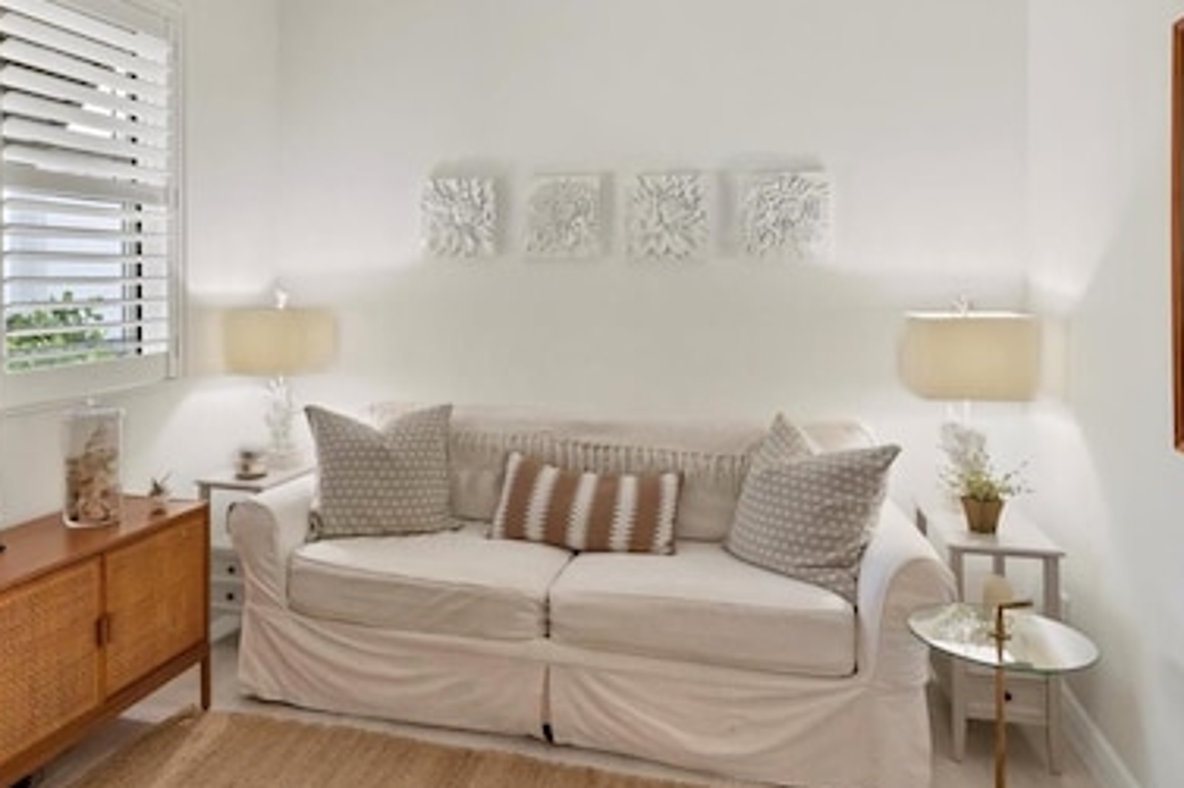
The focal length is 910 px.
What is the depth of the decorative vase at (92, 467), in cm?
268.0
